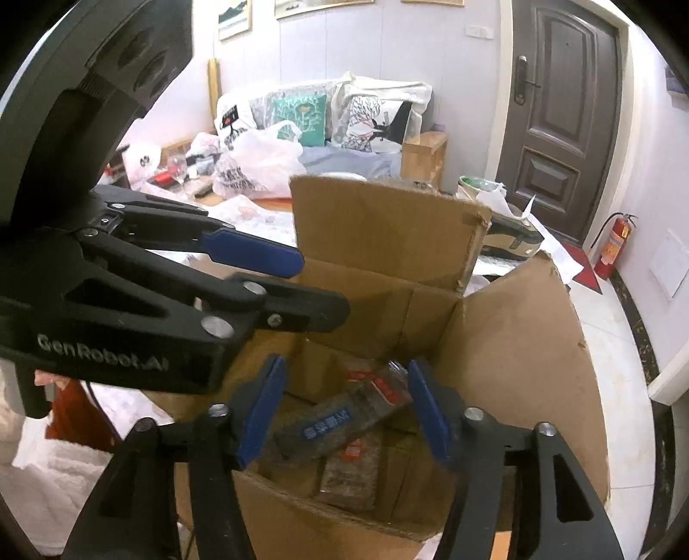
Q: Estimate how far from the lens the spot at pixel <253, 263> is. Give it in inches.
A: The spot at pixel <253, 263> sits about 5.5 in away.
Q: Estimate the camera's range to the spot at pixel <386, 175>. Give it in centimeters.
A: The depth is 107.8 cm.
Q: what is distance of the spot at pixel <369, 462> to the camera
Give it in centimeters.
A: The depth is 17.4 cm.
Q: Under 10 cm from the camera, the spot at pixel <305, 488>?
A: No
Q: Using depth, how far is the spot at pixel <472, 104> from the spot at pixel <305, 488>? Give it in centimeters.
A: They're about 182.2 cm apart.
